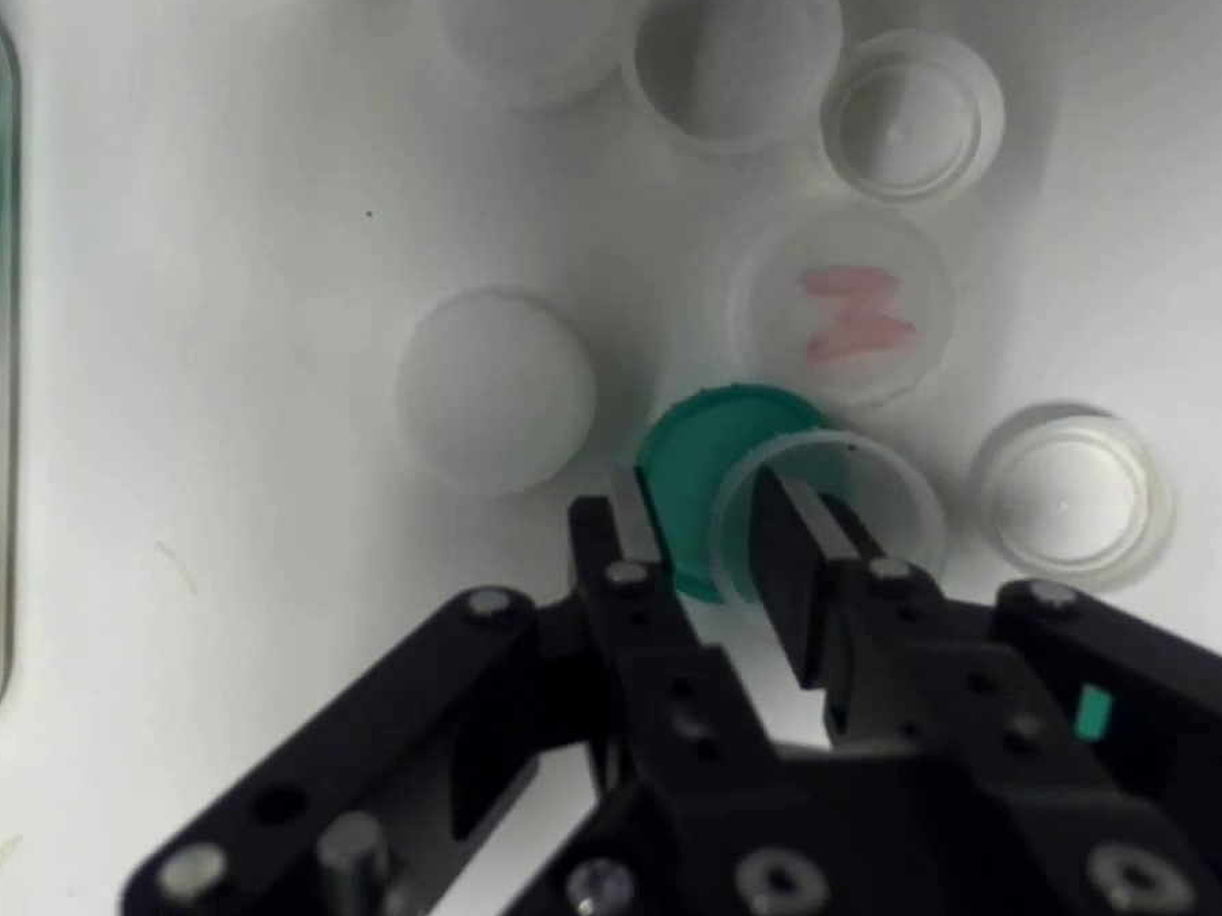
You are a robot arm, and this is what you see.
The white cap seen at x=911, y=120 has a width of 33 mm.
